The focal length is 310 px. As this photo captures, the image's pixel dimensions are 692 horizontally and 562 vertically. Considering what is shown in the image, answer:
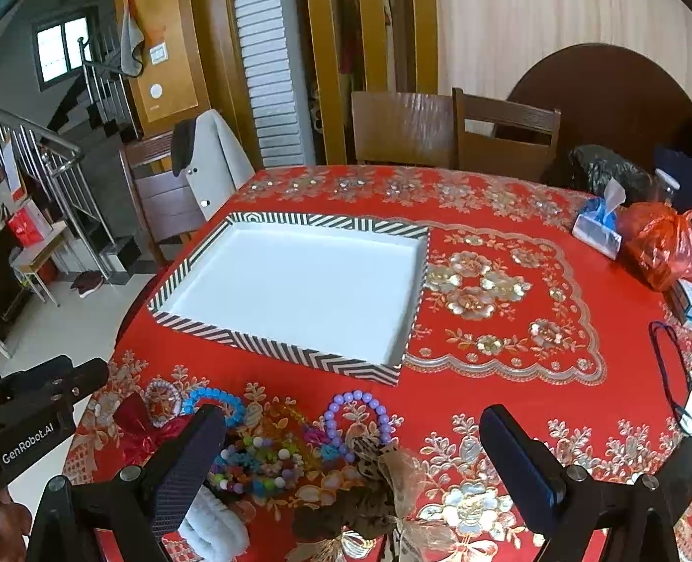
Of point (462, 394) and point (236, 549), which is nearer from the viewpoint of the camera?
point (236, 549)

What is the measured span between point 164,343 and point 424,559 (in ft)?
1.24

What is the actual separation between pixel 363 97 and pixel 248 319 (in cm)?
93.2

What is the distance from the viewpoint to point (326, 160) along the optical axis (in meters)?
1.28

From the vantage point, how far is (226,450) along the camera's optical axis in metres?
0.23

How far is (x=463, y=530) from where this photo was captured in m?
0.17

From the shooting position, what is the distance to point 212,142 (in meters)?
0.83

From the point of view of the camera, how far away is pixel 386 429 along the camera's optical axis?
0.811 feet

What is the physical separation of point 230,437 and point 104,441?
0.18 m

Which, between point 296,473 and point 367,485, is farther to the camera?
point 296,473

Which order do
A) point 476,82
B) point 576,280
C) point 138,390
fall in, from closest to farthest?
point 138,390 < point 576,280 < point 476,82

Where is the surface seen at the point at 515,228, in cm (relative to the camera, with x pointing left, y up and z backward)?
(-29.6, 10.0, -47.6)

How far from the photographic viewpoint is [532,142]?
0.90 metres

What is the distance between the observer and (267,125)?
110.0cm

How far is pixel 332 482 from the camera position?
0.22m

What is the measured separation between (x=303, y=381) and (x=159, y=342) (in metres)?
0.21

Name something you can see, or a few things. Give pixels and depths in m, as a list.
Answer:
- red tablecloth (519, 206): 0.536 m

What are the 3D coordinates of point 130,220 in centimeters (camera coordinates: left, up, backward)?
(171.4, 54.5, -199.2)
